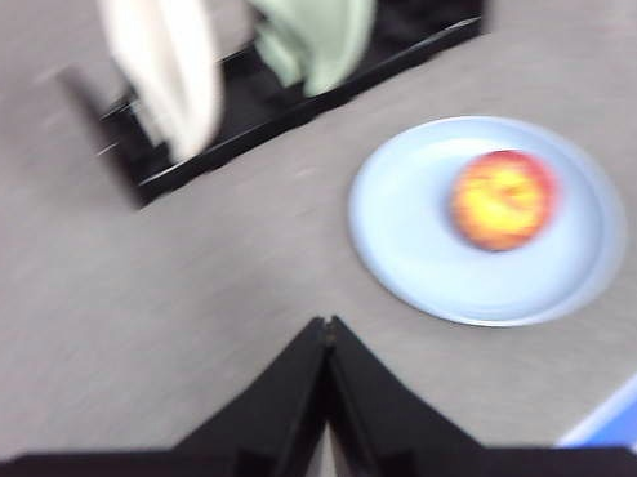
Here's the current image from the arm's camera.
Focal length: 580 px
<question>Grasp planning: width of the blue plate, in centimeters?</question>
<answer>21.8</answer>
<question>Where along the depth axis is the blue plate, counting from the camera, in centimeters?</question>
<answer>47.3</answer>
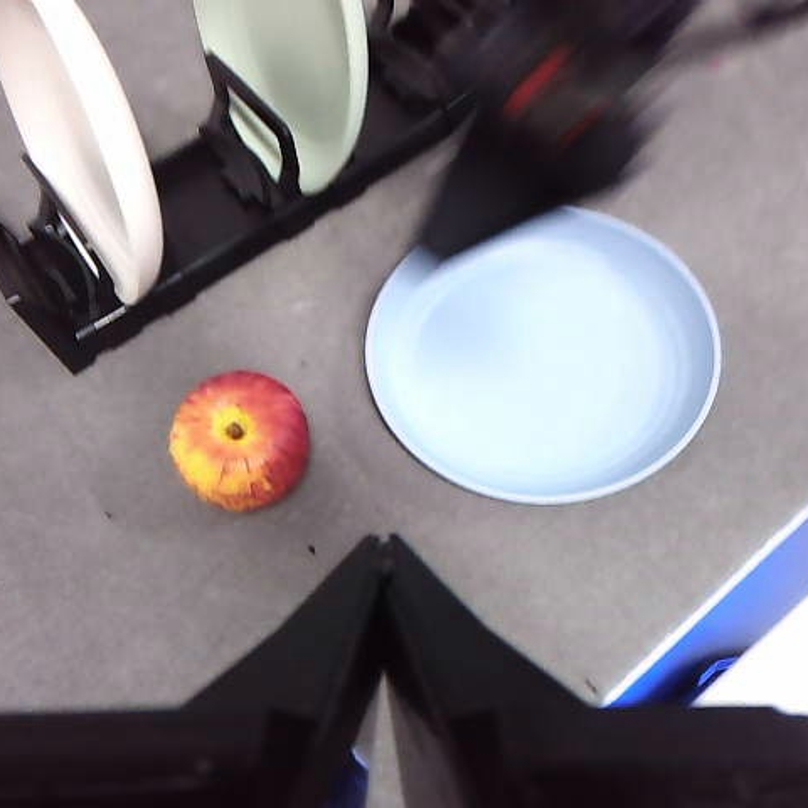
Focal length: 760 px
<question>Grasp planning: width of the apple, in centimeters?</question>
<answer>7.8</answer>
<question>Where along the depth axis is the apple, counting from the camera, in centimeters?</question>
<answer>41.9</answer>
